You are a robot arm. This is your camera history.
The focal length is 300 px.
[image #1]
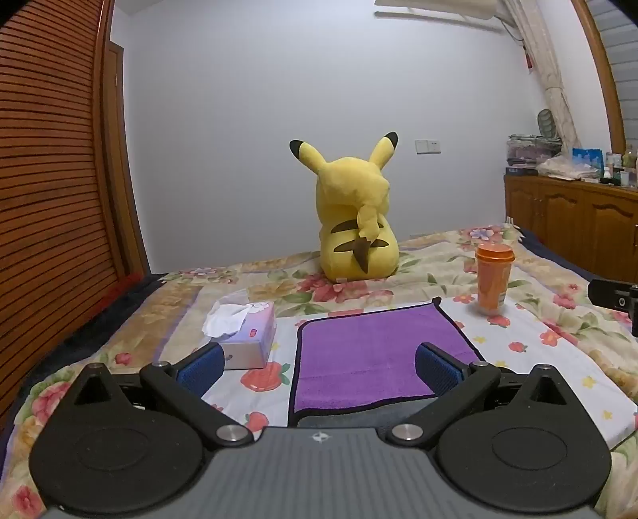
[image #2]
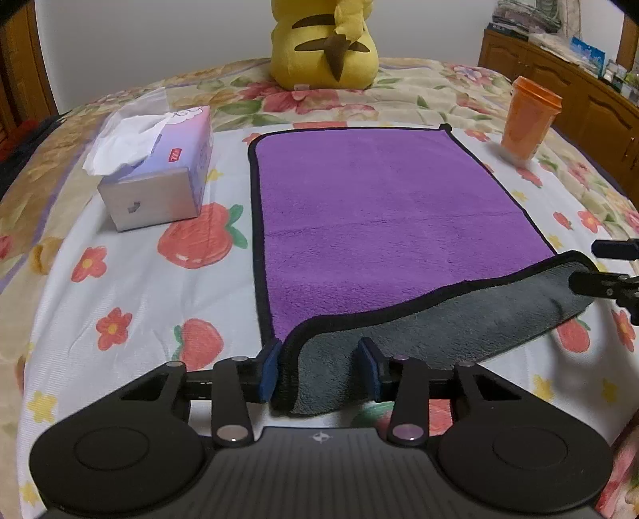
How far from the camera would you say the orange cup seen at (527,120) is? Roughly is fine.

0.30 meters

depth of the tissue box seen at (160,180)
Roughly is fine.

0.21 meters

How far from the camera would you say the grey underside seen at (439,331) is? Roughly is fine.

0.17 meters

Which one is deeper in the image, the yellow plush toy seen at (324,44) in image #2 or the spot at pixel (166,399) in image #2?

The yellow plush toy seen at (324,44) in image #2

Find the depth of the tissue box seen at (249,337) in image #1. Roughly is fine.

0.45 meters

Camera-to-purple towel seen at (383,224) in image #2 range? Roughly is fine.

0.25 meters

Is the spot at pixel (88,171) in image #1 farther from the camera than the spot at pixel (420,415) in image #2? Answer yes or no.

Yes

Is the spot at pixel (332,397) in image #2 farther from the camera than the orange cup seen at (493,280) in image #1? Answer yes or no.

No

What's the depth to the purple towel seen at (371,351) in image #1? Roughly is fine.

0.47 meters

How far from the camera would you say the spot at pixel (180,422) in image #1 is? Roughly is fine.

0.06 meters

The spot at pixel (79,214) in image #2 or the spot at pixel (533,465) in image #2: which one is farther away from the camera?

The spot at pixel (79,214) in image #2

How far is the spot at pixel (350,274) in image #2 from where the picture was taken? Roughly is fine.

0.21 meters

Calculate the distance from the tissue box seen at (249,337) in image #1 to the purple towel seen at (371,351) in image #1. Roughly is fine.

0.20 meters

